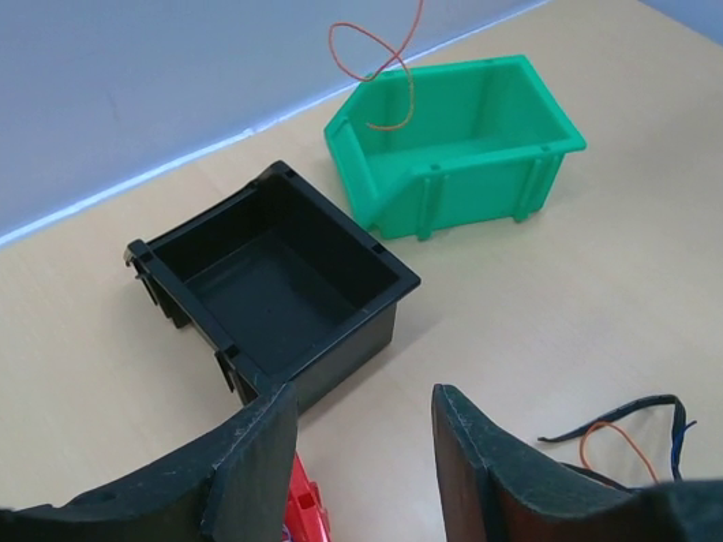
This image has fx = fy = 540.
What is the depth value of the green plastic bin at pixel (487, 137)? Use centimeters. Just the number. 50.2
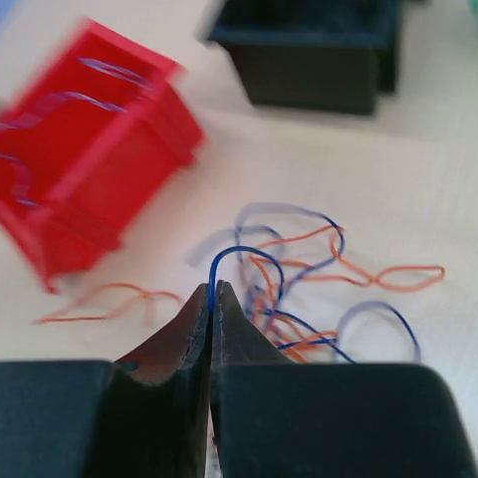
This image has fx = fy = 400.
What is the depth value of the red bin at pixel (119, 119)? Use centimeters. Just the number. 25.4
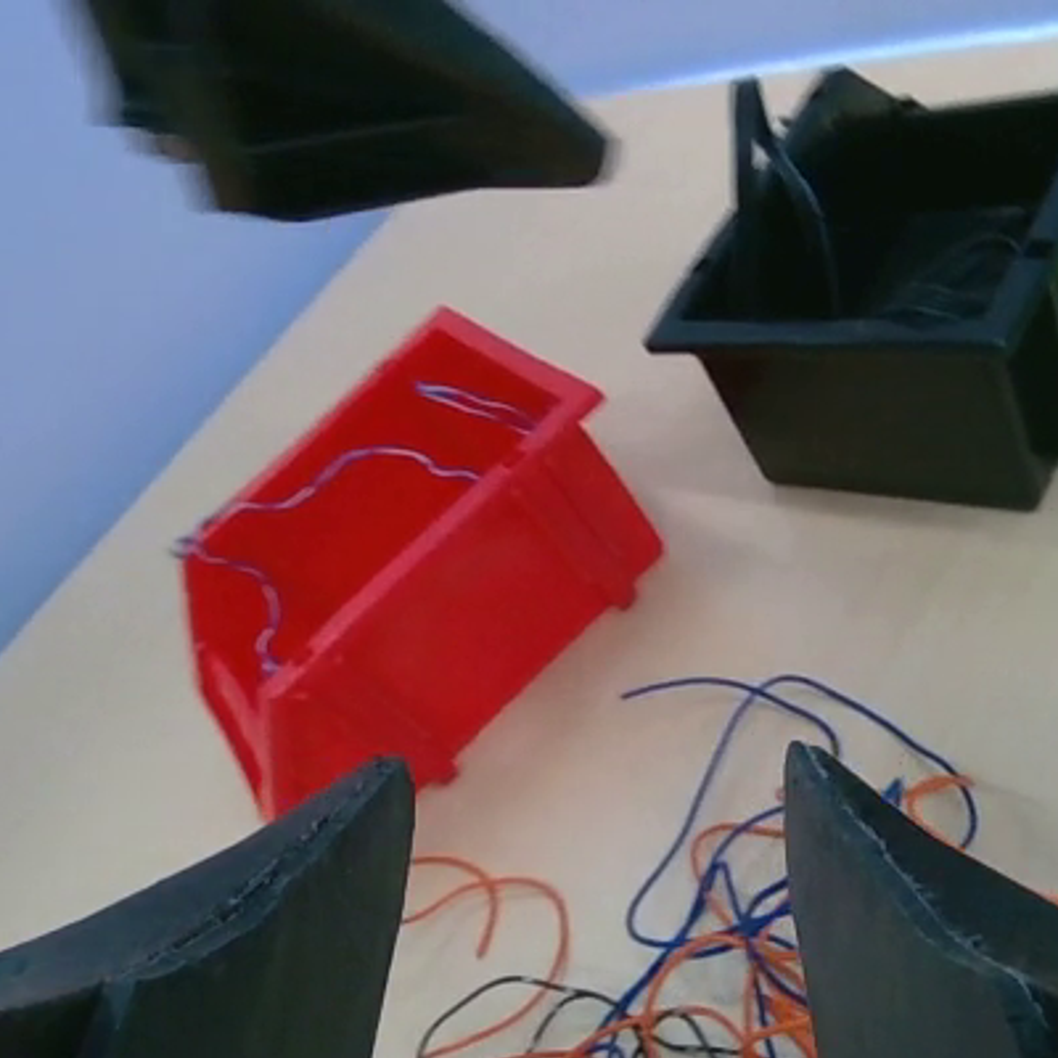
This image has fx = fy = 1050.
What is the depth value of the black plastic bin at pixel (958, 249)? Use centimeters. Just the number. 40.5
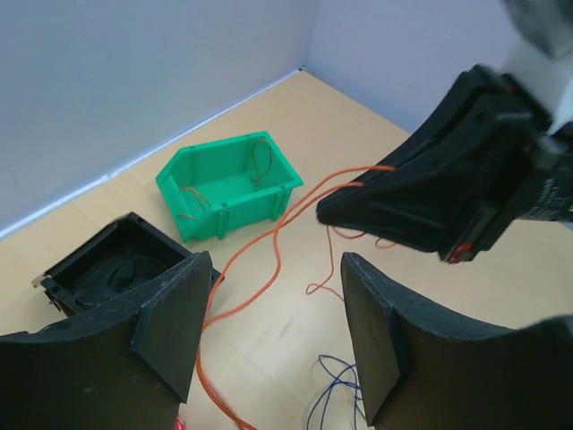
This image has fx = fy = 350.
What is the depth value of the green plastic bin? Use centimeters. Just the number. 58.9
